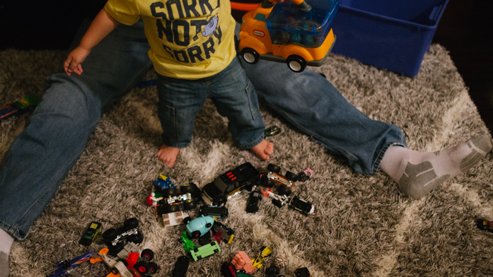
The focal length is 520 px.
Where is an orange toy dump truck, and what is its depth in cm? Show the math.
Pixel: (289, 30)
Edge pixels: (238, 42), (332, 20)
Apparent span = sqrt((332 - 238)**2 + (42 - 20)**2) = 97 px
True span ~ 21.8 cm
Depth = focal length * true span / apparent span = 520 * 21.8 / 97 = 116.9 cm
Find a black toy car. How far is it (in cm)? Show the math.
Pixel: (230, 184)
Edge pixels: (204, 198), (256, 169)
Apparent span = sqrt((256 - 204)**2 + (198 - 169)**2) = 60 px
True span ~ 15.1 cm
Depth = focal length * true span / apparent span = 520 * 15.1 / 60 = 130.9 cm
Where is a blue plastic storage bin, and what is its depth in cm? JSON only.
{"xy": [385, 21], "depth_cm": 152.3}
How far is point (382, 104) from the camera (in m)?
1.53
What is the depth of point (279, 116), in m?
1.50
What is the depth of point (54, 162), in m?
1.30
